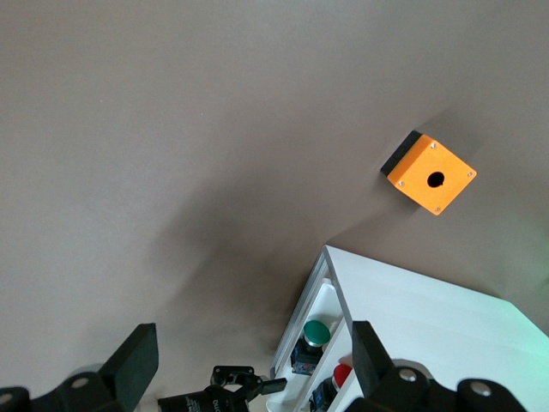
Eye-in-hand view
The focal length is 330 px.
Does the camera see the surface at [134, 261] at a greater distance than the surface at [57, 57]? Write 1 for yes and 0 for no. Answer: 1
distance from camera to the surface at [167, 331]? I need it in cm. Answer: about 59.0cm
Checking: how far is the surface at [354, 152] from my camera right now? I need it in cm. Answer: about 45.8cm
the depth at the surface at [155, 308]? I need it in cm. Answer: about 56.8cm
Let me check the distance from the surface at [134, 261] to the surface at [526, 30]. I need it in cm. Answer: about 62.0cm
